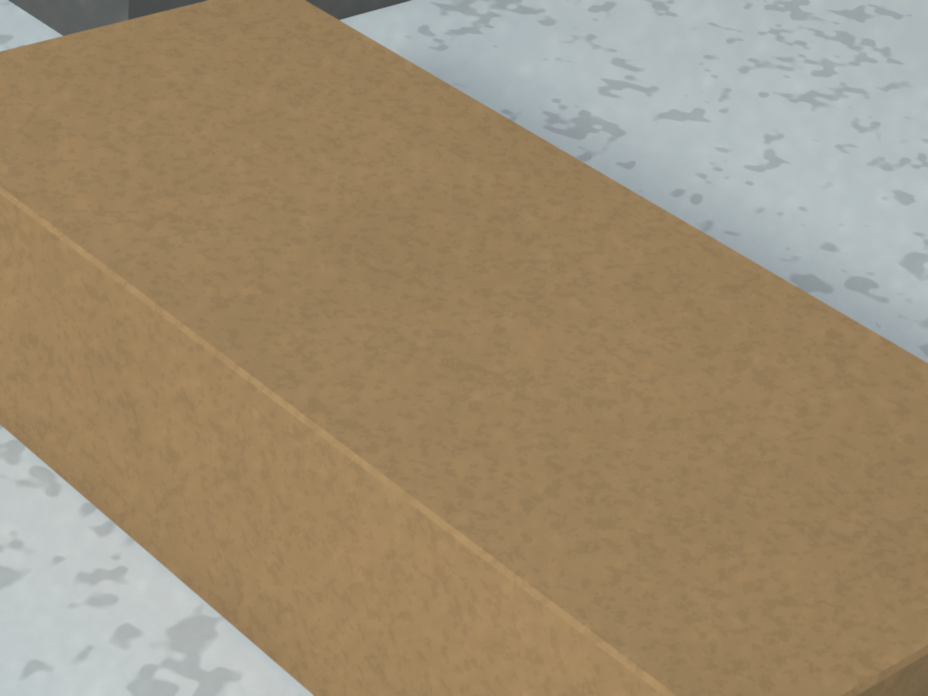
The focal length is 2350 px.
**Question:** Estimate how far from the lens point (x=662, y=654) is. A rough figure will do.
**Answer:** 34 centimetres

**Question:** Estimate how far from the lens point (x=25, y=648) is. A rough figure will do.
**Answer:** 41 centimetres

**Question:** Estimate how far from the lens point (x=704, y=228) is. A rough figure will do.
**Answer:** 56 centimetres

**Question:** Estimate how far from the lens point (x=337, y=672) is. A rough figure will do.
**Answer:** 40 centimetres

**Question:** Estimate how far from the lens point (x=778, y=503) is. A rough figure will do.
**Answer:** 37 centimetres

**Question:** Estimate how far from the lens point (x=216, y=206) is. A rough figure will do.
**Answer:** 44 centimetres

